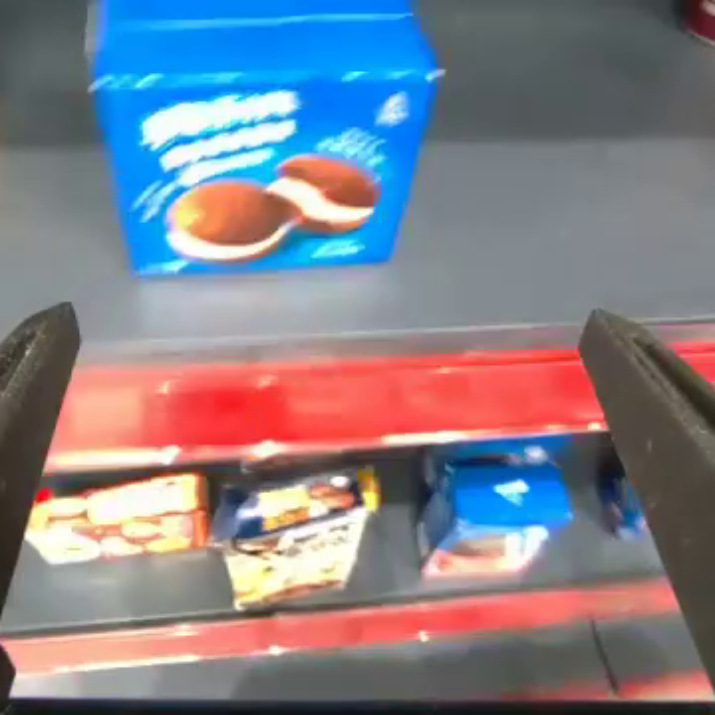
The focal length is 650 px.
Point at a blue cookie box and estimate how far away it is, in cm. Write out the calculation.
Pixel: (332, 52)
Edges: (106, 137), (422, 137)
Apparent size = 422 - 106 = 316 px
True size ~ 11.0 cm
Depth = focal length * true size / apparent size = 650 * 11.0 / 316 = 22.6 cm
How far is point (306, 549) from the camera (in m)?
0.510
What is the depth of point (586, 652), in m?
0.936
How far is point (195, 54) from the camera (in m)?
0.212
